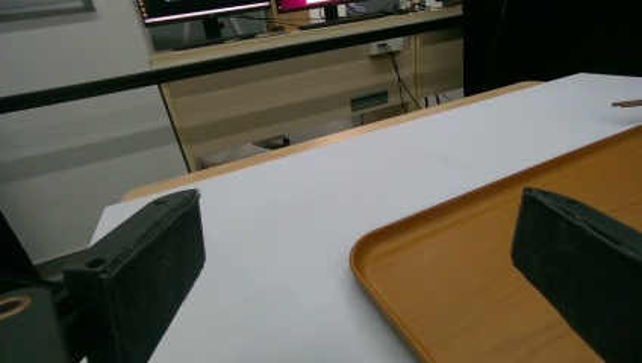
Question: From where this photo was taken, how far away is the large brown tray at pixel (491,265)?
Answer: About 208 millimeters

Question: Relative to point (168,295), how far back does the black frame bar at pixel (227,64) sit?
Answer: About 952 millimeters

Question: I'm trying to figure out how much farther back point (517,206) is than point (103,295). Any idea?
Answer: About 206 millimeters

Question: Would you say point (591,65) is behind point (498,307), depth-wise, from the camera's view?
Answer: Yep

